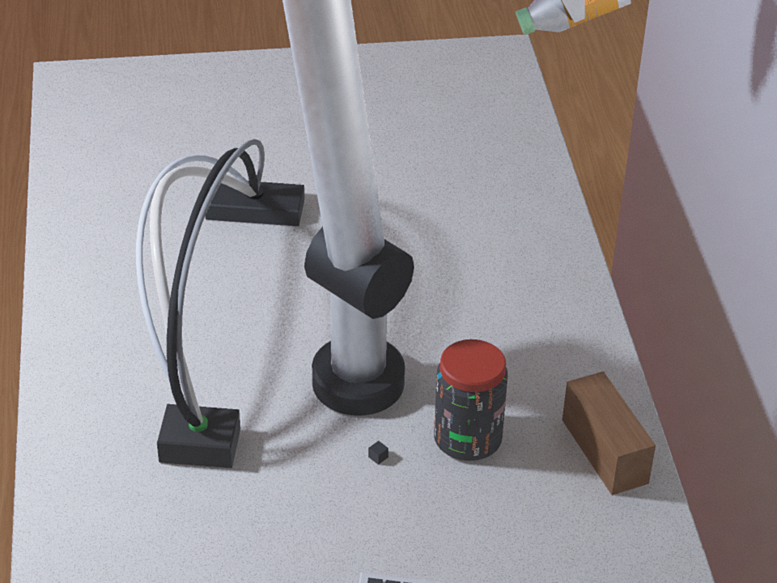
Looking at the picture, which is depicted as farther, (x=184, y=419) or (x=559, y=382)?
(x=559, y=382)

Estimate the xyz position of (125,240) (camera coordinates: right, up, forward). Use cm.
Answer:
(-34.8, 6.7, 226.2)

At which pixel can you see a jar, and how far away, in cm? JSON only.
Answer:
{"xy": [470, 400], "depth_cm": 190.7}

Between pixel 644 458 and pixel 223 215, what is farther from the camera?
pixel 223 215

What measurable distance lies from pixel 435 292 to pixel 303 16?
0.640m

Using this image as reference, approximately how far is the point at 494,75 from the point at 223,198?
20.03 inches

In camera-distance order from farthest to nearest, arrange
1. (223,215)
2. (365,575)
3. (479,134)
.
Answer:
(479,134) > (223,215) > (365,575)

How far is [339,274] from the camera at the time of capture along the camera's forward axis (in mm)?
1908

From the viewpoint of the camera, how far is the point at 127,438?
6.554 feet

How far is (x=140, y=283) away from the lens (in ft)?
6.433

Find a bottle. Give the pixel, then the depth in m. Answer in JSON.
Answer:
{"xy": [560, 14], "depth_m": 2.000}

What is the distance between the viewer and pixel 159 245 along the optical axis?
6.358 ft

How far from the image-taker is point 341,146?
175.7cm

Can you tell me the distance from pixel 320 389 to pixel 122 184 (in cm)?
50.5

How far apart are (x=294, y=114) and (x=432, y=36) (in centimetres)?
166.0

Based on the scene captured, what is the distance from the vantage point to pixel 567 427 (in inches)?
79.55

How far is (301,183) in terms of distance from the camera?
7.744 ft

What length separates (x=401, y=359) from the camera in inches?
80.90

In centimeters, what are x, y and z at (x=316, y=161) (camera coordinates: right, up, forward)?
(-7.5, 13.6, 178.7)
